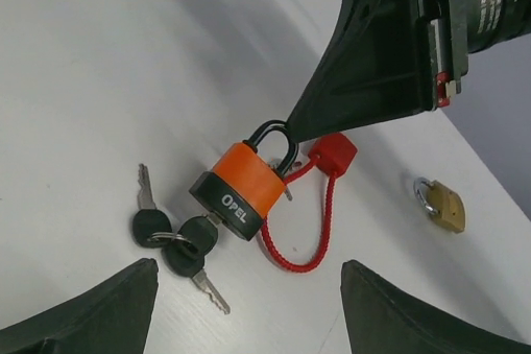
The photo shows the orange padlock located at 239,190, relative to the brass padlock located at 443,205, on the left.
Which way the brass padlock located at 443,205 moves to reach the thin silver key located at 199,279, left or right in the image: left.
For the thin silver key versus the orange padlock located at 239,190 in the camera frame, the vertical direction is down.
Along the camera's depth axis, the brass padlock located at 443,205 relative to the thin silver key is farther.
